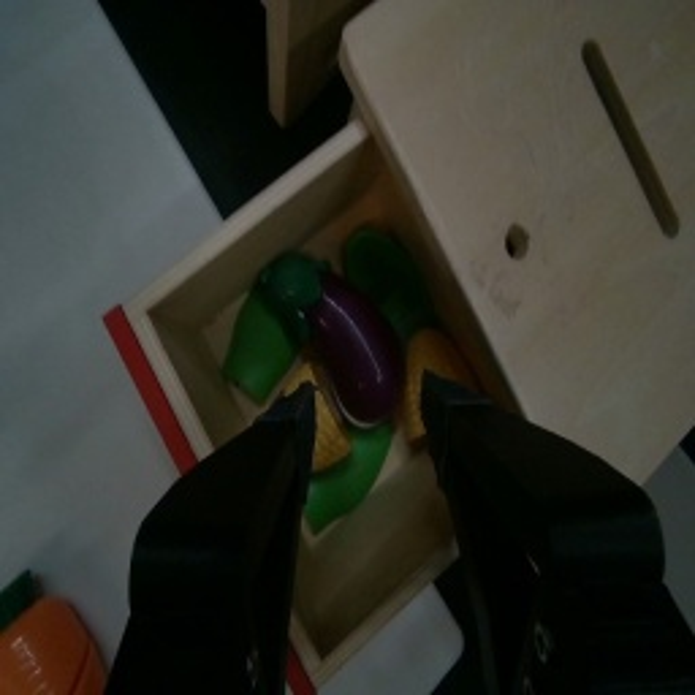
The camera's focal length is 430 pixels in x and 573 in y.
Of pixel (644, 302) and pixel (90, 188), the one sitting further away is pixel (90, 188).
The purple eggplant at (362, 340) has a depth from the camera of 20.6 cm.
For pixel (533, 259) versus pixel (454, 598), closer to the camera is pixel (533, 259).
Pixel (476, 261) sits 14.3 cm from the camera.
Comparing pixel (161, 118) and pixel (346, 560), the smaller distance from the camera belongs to pixel (346, 560).
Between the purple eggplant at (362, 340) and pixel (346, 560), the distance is 7.6 cm.
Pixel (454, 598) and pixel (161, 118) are 26.5 cm apart.
